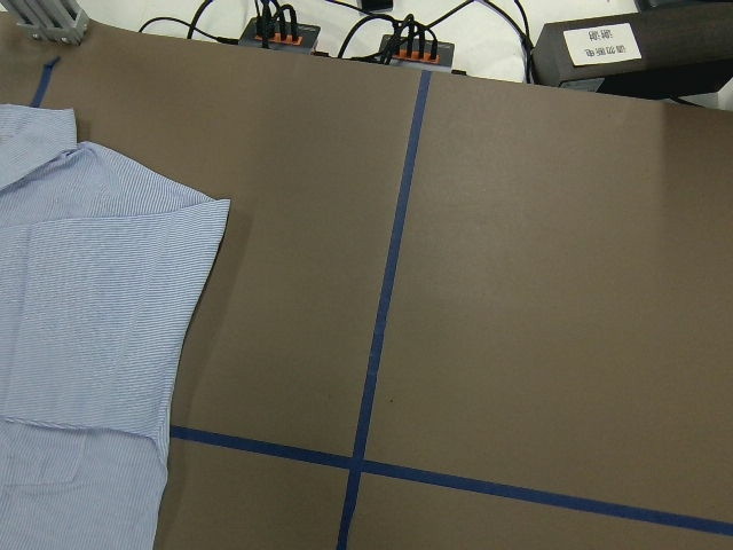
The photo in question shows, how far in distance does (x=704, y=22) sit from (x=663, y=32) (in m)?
0.052

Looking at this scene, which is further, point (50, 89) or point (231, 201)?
point (50, 89)

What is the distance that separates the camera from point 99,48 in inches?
22.59

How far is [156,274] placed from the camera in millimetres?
501

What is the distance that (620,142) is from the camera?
1.745 feet

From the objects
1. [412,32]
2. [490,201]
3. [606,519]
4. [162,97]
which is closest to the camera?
[606,519]

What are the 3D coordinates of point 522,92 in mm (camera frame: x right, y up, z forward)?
(161, 188, 550)

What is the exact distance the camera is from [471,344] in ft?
1.568

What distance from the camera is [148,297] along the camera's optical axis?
49.4 centimetres

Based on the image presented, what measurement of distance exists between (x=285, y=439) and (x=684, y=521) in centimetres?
33.8

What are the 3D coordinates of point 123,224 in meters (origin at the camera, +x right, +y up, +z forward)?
(-0.238, 0.048, 0.516)

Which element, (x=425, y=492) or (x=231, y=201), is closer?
(x=425, y=492)

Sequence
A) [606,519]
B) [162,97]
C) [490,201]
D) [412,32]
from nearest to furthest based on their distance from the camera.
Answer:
[606,519] → [490,201] → [162,97] → [412,32]

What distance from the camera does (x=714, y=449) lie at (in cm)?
44.9

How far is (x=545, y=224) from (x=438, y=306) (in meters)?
0.133

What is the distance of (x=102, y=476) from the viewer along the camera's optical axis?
1.471ft

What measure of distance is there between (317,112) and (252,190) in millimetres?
107

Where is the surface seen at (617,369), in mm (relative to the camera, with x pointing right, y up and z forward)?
(221, -85, 469)

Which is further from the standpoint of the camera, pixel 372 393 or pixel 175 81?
pixel 175 81

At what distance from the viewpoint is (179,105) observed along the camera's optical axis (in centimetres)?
55.3

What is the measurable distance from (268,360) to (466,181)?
10.08 inches

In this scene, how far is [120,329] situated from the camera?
1.586 ft

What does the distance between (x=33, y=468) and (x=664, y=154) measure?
65.0cm
